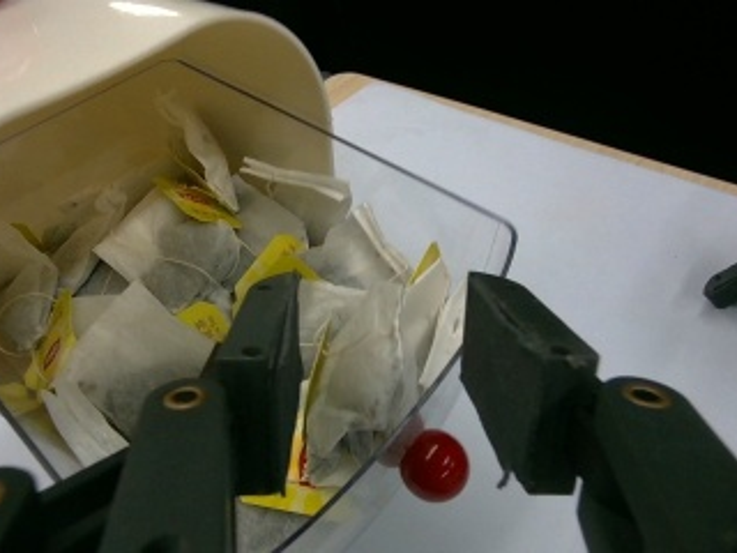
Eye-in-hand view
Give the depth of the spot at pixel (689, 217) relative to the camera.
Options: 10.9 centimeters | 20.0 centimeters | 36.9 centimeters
36.9 centimeters

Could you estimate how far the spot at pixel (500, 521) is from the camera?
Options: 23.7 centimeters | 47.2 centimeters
23.7 centimeters

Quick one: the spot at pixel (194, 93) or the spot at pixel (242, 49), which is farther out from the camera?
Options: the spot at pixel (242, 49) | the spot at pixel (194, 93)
the spot at pixel (194, 93)

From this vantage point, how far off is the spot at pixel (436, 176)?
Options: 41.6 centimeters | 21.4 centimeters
41.6 centimeters

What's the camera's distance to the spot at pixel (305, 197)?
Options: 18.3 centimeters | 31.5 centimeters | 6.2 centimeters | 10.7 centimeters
18.3 centimeters

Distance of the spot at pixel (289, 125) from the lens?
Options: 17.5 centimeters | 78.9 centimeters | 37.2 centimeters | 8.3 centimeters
17.5 centimeters

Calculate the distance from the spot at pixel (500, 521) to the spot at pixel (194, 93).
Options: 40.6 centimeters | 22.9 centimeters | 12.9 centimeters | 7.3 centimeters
22.9 centimeters

